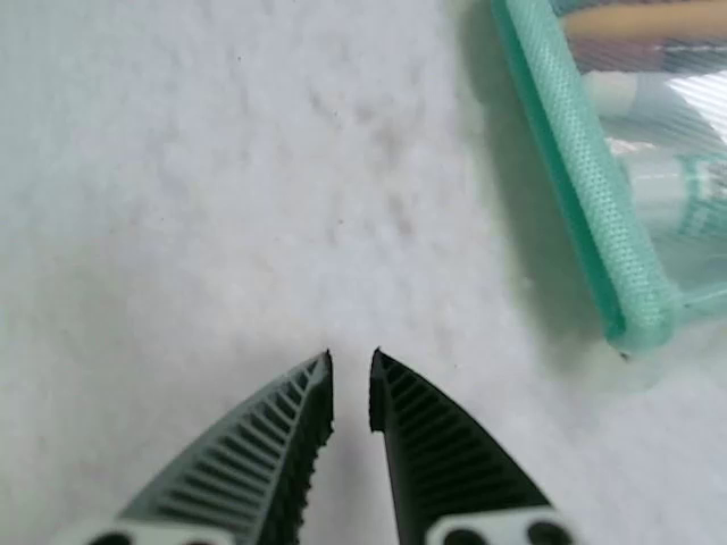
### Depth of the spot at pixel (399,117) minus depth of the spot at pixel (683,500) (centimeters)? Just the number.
3.7

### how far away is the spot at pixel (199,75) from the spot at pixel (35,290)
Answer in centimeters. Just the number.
10.4

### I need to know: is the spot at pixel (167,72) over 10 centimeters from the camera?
yes

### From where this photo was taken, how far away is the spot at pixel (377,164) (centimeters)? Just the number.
19.6

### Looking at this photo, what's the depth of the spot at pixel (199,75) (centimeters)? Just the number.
20.7

